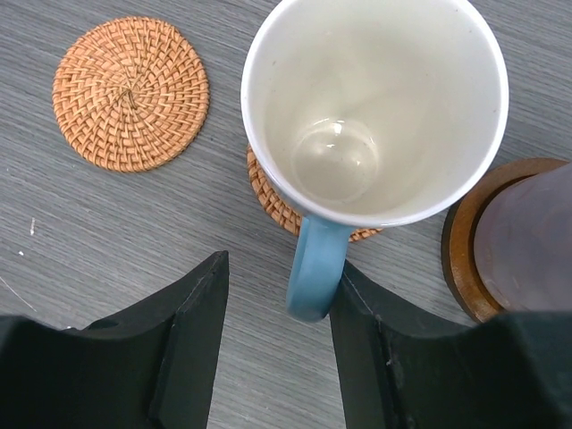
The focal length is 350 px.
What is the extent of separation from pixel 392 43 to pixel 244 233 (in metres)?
0.13

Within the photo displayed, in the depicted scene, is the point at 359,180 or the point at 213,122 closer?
the point at 359,180

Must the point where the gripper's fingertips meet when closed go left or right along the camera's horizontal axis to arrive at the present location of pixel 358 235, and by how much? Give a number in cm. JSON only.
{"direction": "right", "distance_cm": 4.8}

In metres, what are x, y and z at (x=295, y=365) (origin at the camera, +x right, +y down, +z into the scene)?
(0.008, 0.088, 0.208)

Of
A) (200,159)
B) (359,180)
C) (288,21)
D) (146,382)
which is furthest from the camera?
(200,159)

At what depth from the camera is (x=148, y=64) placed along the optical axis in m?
0.22

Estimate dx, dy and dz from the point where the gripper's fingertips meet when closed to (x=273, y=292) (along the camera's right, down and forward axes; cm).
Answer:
(-0.2, 2.7, 6.2)

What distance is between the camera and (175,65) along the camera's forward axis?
21.7 cm

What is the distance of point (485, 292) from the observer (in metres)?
0.20

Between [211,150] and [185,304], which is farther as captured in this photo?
[211,150]

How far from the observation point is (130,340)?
56 mm

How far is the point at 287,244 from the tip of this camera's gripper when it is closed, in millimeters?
64

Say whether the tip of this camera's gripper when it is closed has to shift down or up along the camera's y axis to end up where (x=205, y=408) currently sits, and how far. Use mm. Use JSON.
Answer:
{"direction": "down", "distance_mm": 40}

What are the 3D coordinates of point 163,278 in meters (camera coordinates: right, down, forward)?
(-0.072, 0.036, 0.213)

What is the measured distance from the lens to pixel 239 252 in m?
0.21

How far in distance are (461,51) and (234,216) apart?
5.68 inches

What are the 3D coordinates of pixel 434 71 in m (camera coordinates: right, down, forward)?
(0.055, -0.053, 0.125)

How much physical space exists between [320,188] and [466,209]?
8.7 cm

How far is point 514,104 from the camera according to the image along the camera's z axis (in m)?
0.22

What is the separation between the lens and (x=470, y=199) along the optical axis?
20.4 cm

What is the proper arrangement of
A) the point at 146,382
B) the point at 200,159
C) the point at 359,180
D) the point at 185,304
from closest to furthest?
the point at 146,382
the point at 185,304
the point at 359,180
the point at 200,159

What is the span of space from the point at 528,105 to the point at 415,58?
13.9 centimetres

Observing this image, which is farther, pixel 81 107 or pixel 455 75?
pixel 81 107

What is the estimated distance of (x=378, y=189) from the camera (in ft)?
0.59

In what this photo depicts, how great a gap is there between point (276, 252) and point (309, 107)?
86 mm

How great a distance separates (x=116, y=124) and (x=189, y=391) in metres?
0.18

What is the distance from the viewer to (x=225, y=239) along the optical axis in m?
0.21
